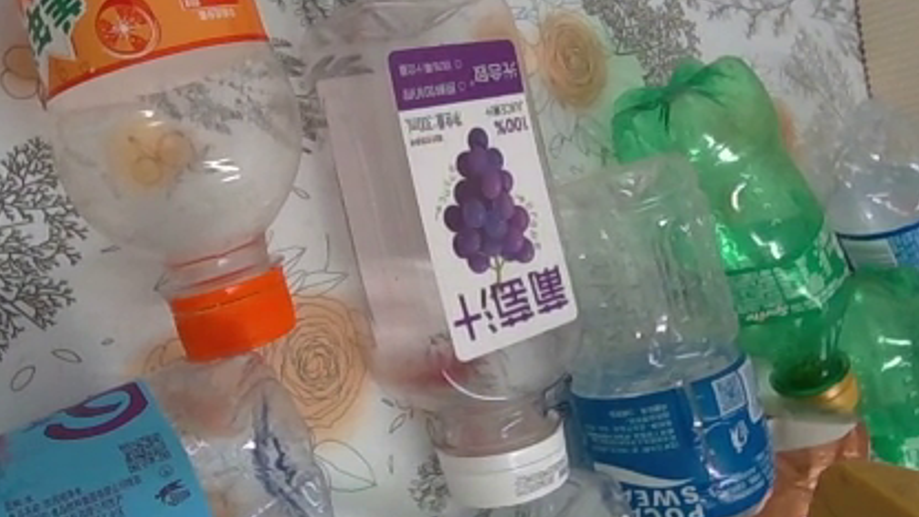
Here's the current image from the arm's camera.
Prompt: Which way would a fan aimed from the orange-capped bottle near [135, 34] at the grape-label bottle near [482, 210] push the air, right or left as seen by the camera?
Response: right

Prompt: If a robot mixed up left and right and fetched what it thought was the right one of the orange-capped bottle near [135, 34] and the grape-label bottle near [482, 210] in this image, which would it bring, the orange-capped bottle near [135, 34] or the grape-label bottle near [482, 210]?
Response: the orange-capped bottle

